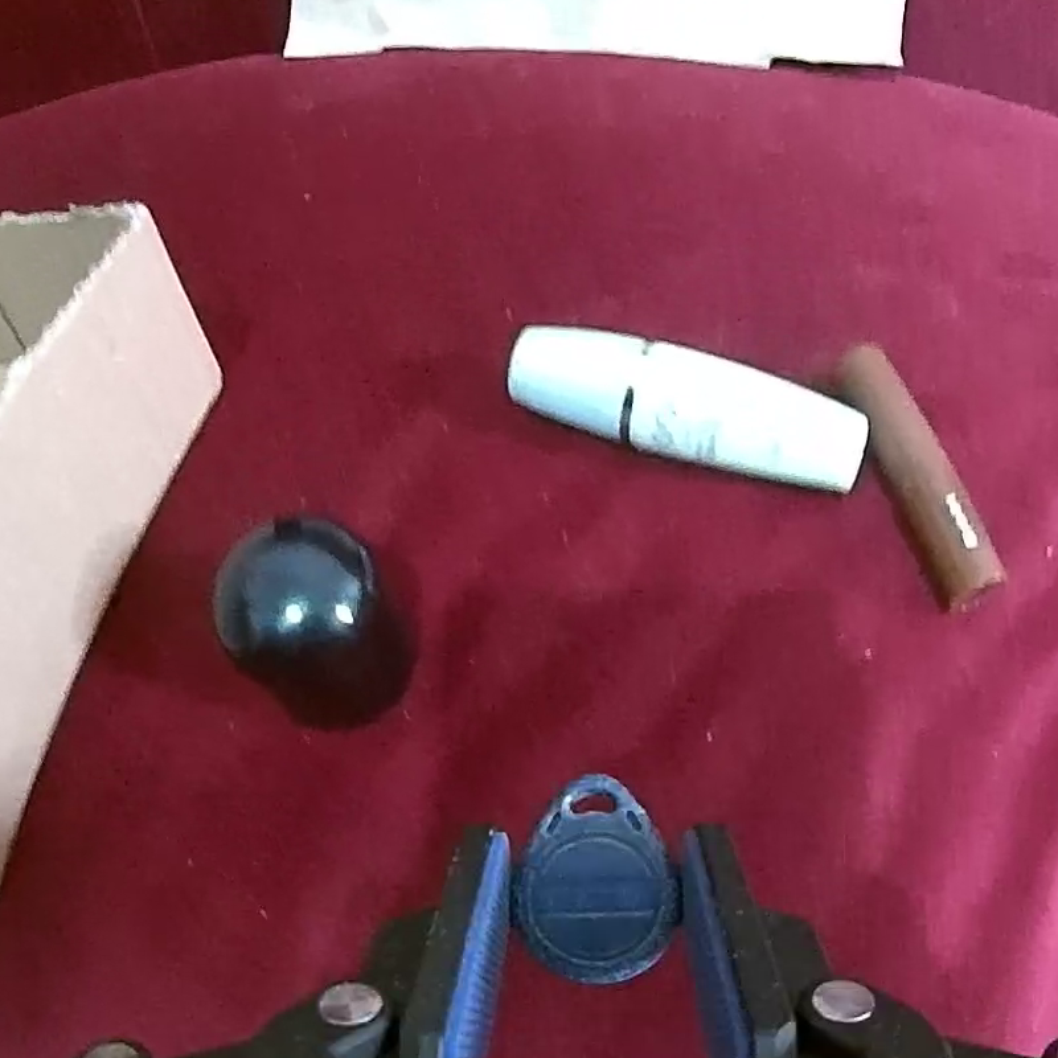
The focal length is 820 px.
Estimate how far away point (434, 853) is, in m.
0.17
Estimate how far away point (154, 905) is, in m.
0.16
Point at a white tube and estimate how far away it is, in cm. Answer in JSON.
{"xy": [692, 410], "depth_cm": 18.6}
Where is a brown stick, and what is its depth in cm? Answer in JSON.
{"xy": [923, 476], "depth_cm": 18.5}
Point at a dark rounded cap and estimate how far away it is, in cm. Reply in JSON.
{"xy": [315, 622], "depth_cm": 15.0}
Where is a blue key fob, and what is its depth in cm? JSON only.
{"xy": [595, 902], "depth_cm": 12.1}
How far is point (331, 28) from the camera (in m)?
0.31
